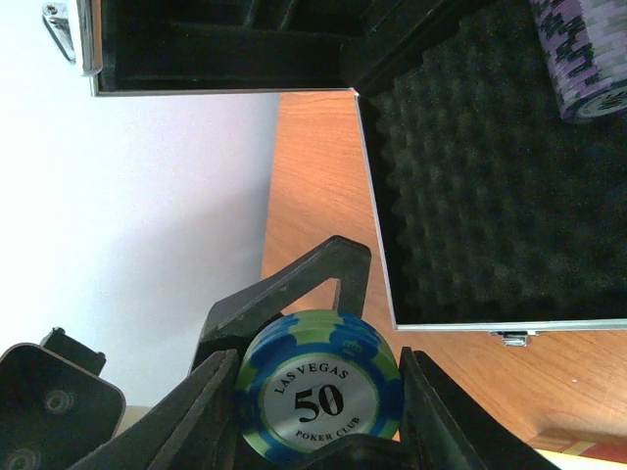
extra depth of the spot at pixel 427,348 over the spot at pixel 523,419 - 7.2 cm
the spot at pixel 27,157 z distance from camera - 48.0 cm
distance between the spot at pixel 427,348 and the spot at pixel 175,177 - 43.3 cm
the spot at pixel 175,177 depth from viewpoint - 57.0 cm
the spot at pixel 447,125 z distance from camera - 26.6 cm
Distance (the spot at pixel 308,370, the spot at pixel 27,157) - 55.1 cm
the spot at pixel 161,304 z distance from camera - 62.0 cm
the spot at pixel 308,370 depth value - 8.4 cm
